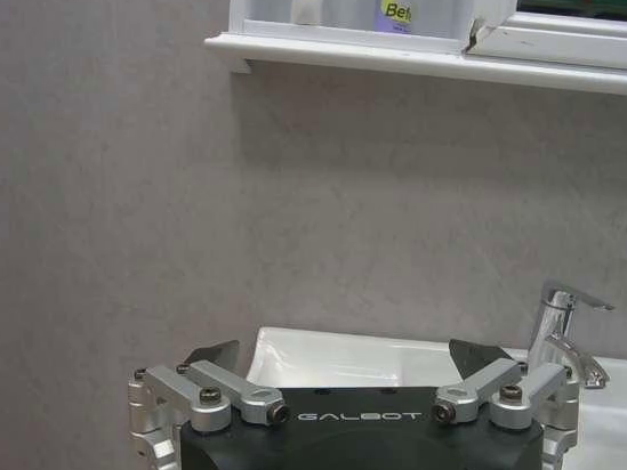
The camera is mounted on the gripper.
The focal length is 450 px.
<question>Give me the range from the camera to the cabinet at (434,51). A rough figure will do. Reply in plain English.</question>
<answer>Somewhere near 51 cm.</answer>
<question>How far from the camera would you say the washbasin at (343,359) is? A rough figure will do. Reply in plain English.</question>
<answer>Looks like 64 cm.</answer>
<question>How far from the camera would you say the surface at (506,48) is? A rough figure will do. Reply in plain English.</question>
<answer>The depth is 50 cm.</answer>
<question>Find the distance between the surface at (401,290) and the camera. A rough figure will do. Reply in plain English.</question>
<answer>That's 66 cm.</answer>
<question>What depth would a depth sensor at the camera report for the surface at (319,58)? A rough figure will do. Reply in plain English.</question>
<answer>Maybe 51 cm.</answer>
